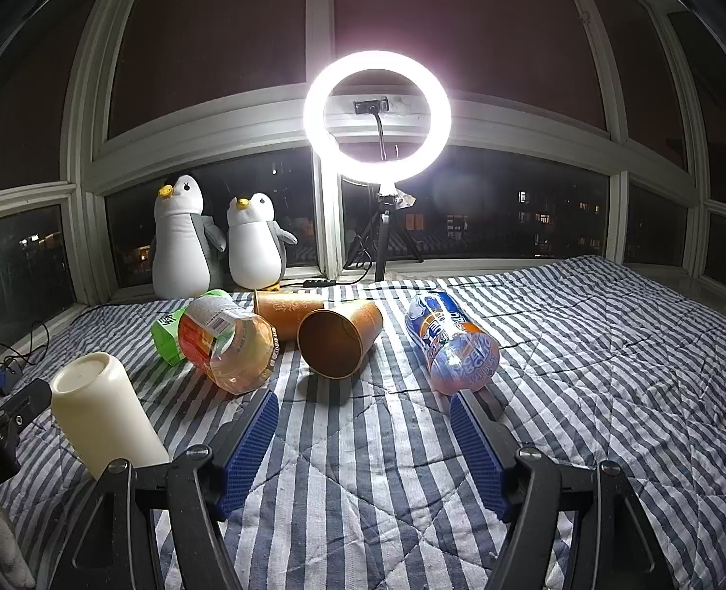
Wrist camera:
farther from camera (the surface at <587, 213> vs the surface at <549, 514>) = surface at <587, 213>
direct distance the surface at <440, 369>–the surface at <587, 213> (cm) = 84
the surface at <294, 276> camera range (cm) = 68
camera-to-surface at <349, 402> distance (cm) = 25
closer: the surface at <480, 463> or the surface at <440, 369> = surface at <480, 463>
range to the surface at <323, 129> (cm) = 49
measured distance the surface at <294, 276> to the surface at <323, 129> (cm) = 33
